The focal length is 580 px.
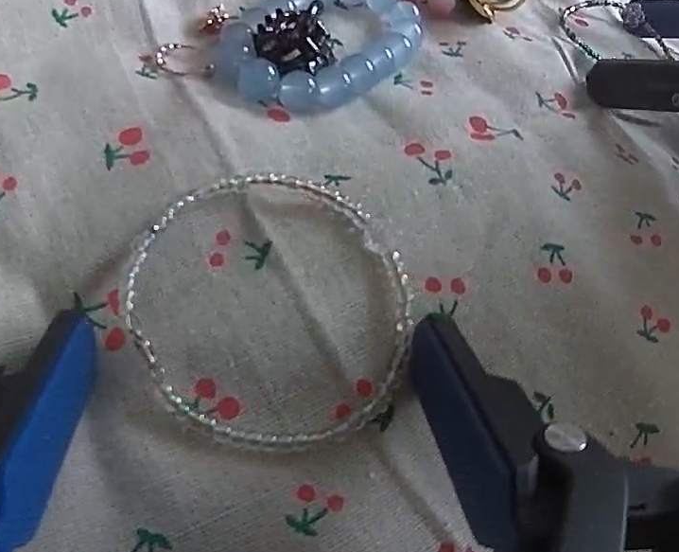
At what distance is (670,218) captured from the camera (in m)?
0.16

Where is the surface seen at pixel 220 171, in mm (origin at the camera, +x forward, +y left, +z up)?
(135, 28, 25)

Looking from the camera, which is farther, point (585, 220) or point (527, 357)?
point (585, 220)

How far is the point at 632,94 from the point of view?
17.7cm

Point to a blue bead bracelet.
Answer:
(352,64)

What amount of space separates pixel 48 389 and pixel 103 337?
0.03m

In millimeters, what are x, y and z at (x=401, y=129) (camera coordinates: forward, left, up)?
(159, -18, 40)

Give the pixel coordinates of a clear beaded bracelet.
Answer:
(392, 259)

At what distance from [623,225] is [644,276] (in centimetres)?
1.7

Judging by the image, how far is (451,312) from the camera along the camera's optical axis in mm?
131

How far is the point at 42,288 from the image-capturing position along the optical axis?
110 millimetres

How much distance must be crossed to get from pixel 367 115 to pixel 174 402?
0.10 meters

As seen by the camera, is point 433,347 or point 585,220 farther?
point 585,220

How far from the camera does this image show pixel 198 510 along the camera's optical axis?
98 mm

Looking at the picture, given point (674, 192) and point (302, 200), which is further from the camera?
point (674, 192)

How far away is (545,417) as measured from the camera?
125 mm

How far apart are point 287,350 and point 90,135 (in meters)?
0.07

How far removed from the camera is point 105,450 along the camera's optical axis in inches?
3.89

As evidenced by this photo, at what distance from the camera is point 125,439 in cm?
10.1
